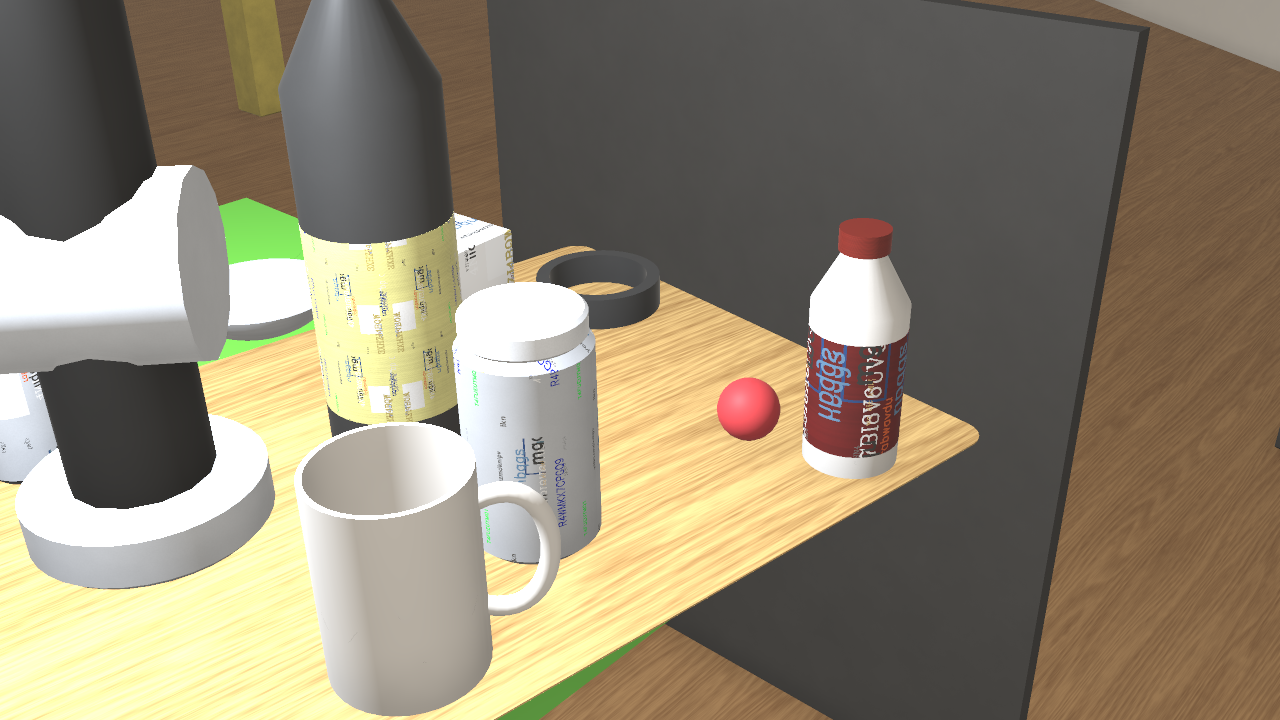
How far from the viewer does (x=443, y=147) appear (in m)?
0.680

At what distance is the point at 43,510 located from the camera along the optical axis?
658mm

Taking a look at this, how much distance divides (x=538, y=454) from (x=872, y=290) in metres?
0.211

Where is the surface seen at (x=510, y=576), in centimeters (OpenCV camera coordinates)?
(-7.0, 11.6, 65.8)

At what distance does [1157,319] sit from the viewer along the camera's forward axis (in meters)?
2.284

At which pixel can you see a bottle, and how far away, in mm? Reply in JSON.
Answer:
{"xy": [856, 357], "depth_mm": 698}

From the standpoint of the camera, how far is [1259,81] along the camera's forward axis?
3.700 m

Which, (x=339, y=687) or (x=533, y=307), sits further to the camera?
(x=533, y=307)

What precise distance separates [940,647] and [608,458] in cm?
62.5

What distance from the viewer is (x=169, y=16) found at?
4733 mm

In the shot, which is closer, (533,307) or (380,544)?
(380,544)

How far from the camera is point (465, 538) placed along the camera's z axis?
0.547 metres

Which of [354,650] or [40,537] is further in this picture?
[40,537]

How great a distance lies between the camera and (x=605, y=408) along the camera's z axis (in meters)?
0.815

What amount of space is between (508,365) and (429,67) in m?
0.177

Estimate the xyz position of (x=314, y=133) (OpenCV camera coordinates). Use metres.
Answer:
(-0.171, -0.119, 0.643)

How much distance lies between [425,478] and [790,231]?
659 millimetres

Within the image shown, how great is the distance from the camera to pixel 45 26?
54.6cm
